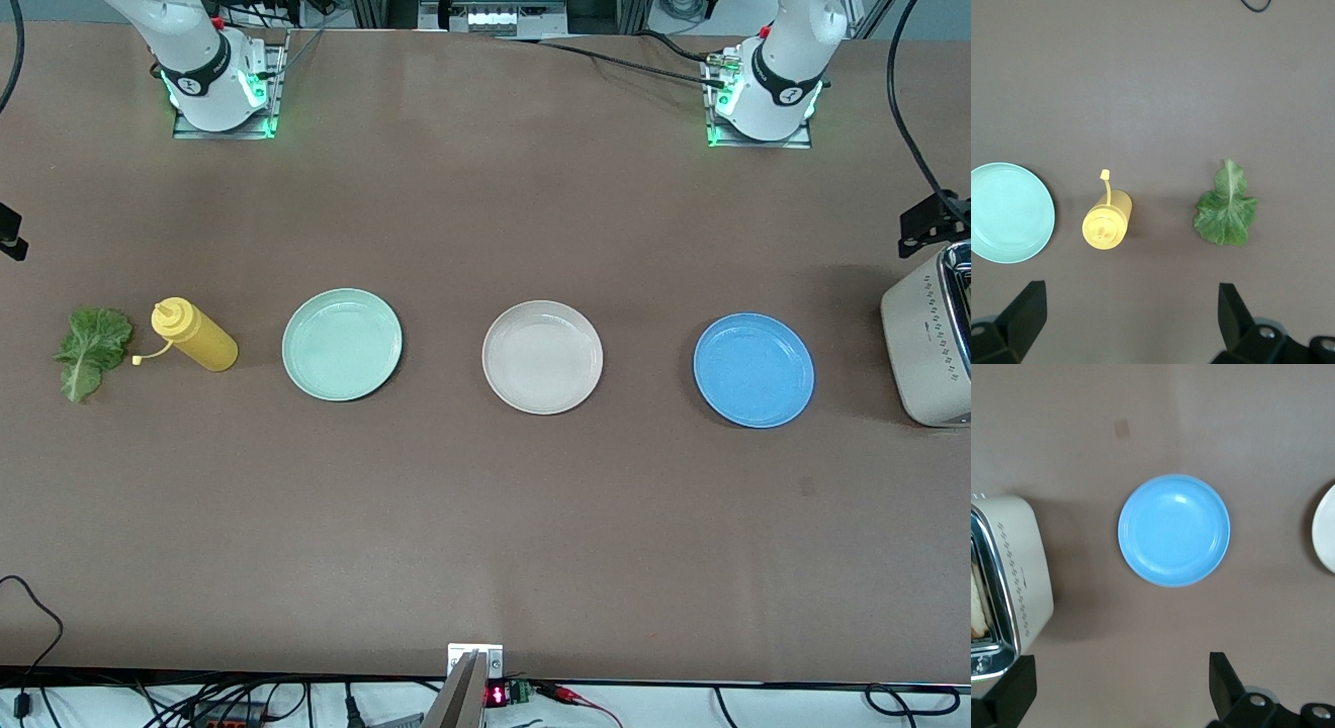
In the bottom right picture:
1. Judging by the image, how wide do you think the blue plate near x=1174, y=530 is?
Width-wise, the blue plate near x=1174, y=530 comes in at 0.204 m.
2. Who's closer to the camera, the blue plate near x=1174, y=530 or the toaster near x=1023, y=565?
Of the toaster near x=1023, y=565 and the blue plate near x=1174, y=530, the one nearer the lens is the toaster.
